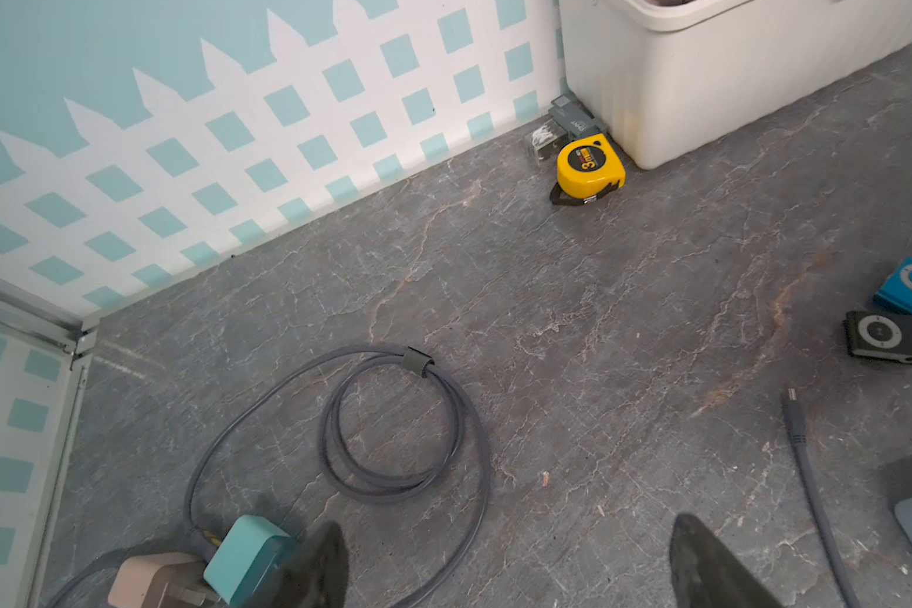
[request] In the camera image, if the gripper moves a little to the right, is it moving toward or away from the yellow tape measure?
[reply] Toward
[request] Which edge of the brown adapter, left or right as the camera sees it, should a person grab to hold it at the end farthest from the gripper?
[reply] Left
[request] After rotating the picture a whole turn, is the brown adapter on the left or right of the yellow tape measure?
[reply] Left
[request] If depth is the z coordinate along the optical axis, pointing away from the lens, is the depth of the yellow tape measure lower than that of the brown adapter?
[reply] No
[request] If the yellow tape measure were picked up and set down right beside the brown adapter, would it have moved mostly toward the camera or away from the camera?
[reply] Toward the camera
